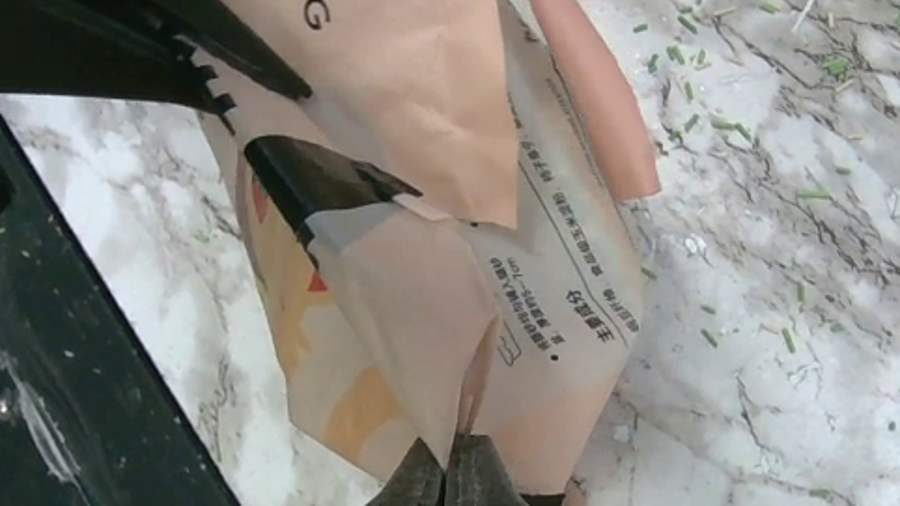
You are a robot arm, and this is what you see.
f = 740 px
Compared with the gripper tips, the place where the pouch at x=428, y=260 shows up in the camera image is higher.
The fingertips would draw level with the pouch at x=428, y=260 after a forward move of 0.7 inches.
